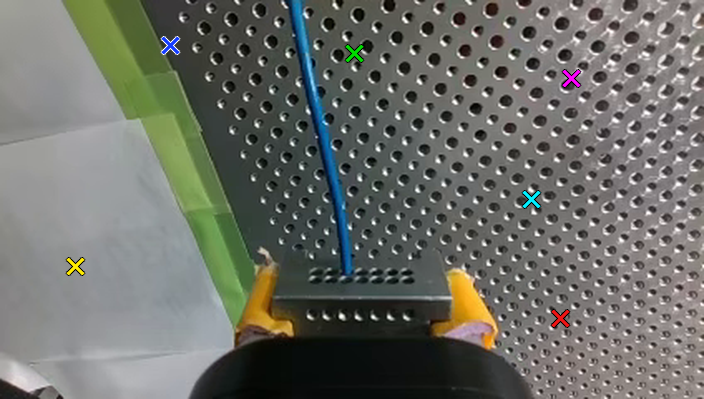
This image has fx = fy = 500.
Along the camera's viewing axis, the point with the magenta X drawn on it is 33.0cm out.
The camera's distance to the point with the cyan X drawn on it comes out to 37.7cm.
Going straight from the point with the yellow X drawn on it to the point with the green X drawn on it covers 33.0cm.
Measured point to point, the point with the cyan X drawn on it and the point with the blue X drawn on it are 28.1cm apart.
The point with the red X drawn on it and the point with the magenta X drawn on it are 21.1cm apart.
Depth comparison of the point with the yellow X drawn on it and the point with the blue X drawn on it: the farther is the point with the yellow X drawn on it.
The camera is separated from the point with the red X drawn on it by 43.5cm.
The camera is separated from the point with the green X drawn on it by 33.3cm.
